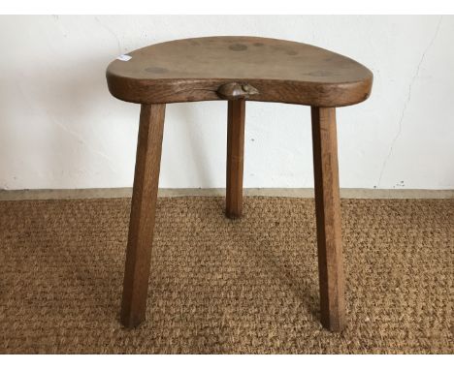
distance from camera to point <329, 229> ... 0.948 m
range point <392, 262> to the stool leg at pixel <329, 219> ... 0.282 m
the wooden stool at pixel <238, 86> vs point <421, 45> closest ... the wooden stool at pixel <238, 86>
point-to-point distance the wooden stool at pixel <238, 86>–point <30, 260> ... 0.550 m
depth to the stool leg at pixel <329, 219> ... 0.942 m
